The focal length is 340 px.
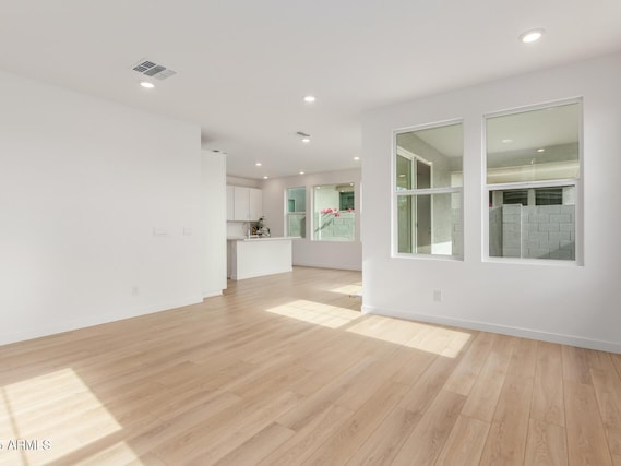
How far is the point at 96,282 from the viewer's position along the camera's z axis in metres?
4.11

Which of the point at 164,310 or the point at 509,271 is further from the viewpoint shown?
the point at 164,310

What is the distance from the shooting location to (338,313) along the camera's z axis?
445cm

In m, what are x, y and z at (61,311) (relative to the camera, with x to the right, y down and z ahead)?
(-2.75, 0.87, 3.82)

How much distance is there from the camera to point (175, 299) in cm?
491

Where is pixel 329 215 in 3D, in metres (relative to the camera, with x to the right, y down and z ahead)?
(0.55, -0.50, 9.66)

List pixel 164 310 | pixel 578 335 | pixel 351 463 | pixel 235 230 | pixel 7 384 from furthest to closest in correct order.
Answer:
pixel 235 230
pixel 164 310
pixel 578 335
pixel 7 384
pixel 351 463

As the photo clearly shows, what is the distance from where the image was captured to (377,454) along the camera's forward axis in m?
1.69

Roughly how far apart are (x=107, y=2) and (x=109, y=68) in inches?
43.3

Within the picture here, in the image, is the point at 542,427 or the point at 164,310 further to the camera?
the point at 164,310

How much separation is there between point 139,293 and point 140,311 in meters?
0.24

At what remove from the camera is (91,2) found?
2374 millimetres

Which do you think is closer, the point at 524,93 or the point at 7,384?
the point at 7,384

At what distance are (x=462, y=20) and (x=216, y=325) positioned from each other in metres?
3.80

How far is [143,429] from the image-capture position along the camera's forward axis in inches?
76.5

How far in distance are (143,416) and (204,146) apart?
520cm

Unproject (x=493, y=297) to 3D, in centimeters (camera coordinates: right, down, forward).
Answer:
(195, 68, 349)

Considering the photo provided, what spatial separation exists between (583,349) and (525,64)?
8.92 ft

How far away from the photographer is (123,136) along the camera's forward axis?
4356 millimetres

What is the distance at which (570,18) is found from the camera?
241cm

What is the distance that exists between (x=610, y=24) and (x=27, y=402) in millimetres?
4980

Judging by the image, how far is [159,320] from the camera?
4.24m

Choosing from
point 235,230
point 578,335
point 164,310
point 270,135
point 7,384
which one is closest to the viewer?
point 7,384
